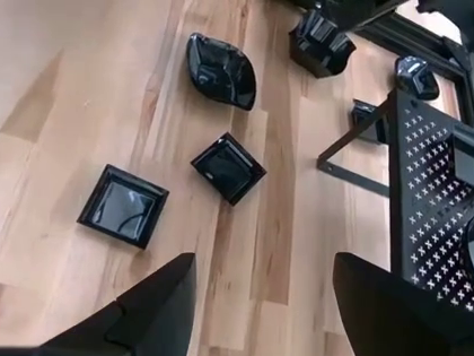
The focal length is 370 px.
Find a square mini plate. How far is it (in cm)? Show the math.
Pixel: (124, 205)
Opposite edges: (92, 193), (157, 221)
Apparent size = √((157 - 92)² + (221 - 193)²) = 71 px
True size ≈ 6.1 cm
Depth = focal length · true size / apparent size = 370 · 6.1 / 71 = 31.8 cm
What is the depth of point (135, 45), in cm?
41.3
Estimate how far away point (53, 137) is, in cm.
33.9
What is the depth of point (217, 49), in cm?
42.6
